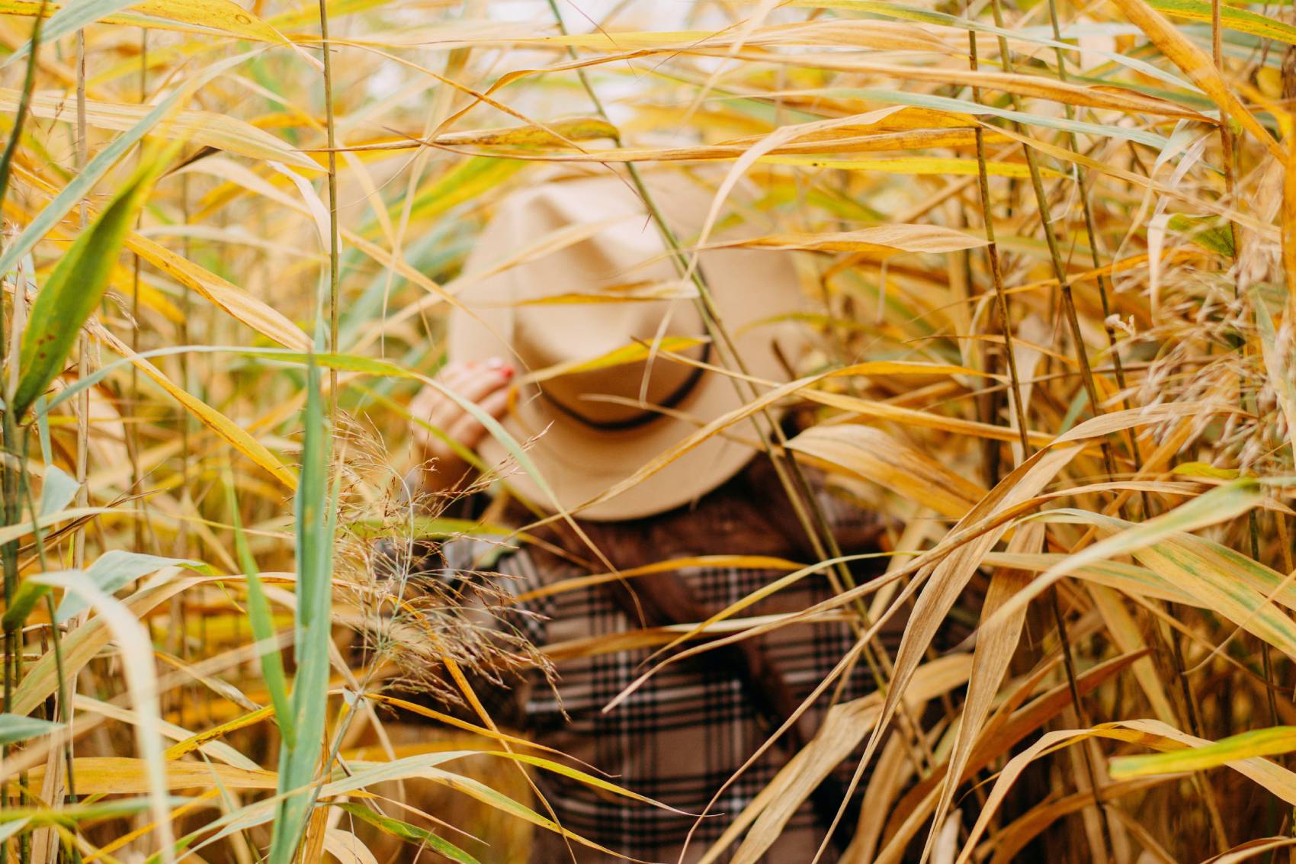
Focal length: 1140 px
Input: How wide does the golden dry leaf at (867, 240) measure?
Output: 19 millimetres.
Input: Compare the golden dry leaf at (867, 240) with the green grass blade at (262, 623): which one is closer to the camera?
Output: The green grass blade.
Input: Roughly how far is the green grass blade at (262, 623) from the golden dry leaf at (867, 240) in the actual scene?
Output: 543 millimetres.
